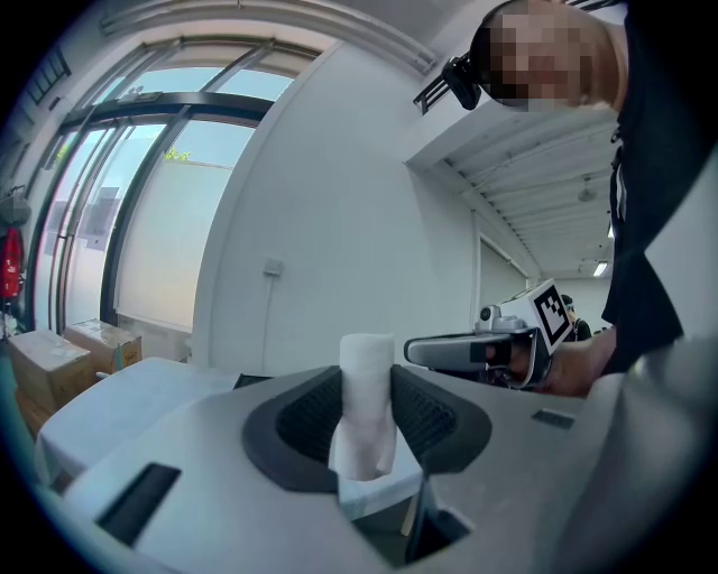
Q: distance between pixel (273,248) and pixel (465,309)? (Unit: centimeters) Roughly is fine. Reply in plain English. Just about 177 cm.
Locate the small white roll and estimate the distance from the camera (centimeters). (367,407), 8 cm
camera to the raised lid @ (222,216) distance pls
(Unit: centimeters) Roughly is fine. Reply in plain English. I can't find the raised lid in this picture.
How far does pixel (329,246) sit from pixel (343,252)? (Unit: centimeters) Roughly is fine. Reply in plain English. I'd say 10 cm.
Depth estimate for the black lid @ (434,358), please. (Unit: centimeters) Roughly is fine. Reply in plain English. I'd need a view that shows the black lid, and this one doesn't.
